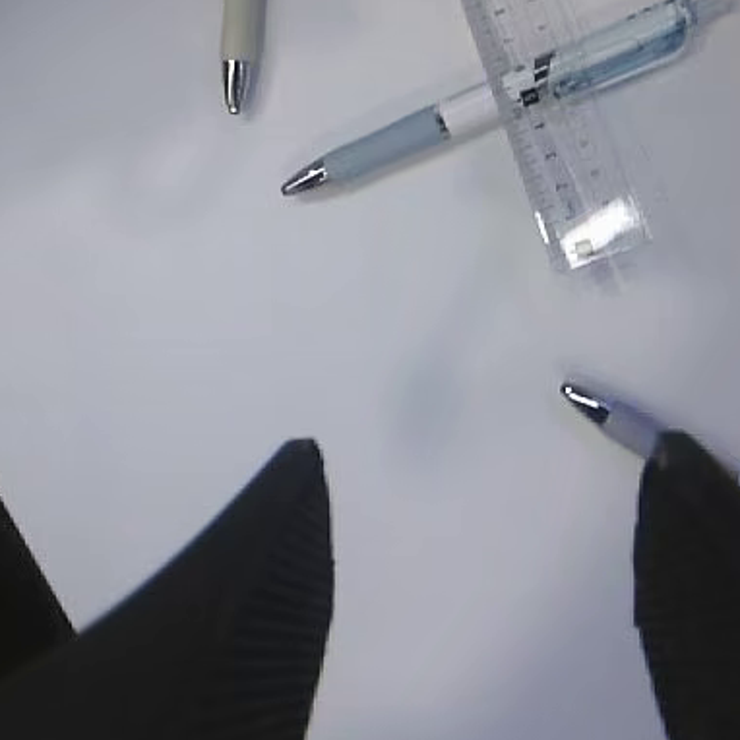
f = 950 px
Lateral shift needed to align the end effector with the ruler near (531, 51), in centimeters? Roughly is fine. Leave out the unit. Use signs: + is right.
+2
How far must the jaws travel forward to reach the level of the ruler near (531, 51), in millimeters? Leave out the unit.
196
